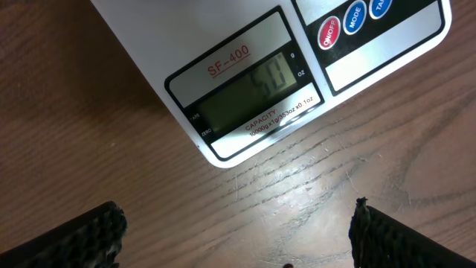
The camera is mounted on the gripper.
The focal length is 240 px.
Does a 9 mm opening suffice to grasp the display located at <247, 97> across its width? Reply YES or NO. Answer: NO
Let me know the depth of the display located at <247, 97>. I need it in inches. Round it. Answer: About 5 in
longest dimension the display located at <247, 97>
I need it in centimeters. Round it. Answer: About 5 cm
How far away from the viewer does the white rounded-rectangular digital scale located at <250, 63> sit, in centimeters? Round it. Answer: About 12 cm
